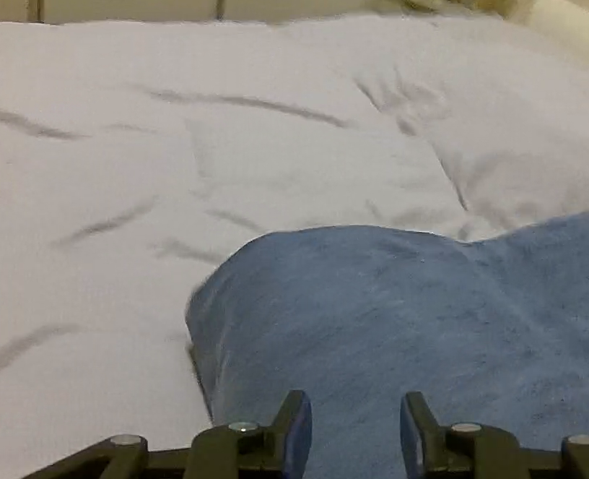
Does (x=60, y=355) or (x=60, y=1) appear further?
(x=60, y=1)

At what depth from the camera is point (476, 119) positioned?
724mm

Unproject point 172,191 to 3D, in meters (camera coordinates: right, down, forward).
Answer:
(-0.122, -0.048, 0.526)

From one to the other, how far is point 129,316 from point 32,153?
0.302m

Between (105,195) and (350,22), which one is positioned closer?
(105,195)

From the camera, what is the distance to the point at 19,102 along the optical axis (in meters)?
0.631

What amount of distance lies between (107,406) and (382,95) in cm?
69.5

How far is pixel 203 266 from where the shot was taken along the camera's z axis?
0.433 metres

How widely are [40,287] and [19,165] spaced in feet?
0.722

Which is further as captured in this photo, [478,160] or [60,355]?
[478,160]

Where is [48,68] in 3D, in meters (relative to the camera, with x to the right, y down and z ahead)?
(-0.404, -0.279, 0.784)

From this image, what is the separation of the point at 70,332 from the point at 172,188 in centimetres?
23.5

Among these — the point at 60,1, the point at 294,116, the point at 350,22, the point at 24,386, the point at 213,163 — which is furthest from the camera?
the point at 60,1

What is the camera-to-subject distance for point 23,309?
13.45 inches

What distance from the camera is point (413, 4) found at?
6.212ft

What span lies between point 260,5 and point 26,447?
201.5 cm

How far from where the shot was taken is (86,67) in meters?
0.813

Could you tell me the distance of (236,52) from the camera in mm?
981

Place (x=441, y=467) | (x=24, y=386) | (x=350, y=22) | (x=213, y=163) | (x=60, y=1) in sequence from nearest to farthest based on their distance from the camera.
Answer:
(x=441, y=467)
(x=24, y=386)
(x=213, y=163)
(x=350, y=22)
(x=60, y=1)

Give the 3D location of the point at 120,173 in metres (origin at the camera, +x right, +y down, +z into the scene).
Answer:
(-0.183, -0.070, 0.542)

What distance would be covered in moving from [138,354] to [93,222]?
0.185 metres

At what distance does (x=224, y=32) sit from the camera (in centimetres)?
112.8

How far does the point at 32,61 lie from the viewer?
0.816 meters
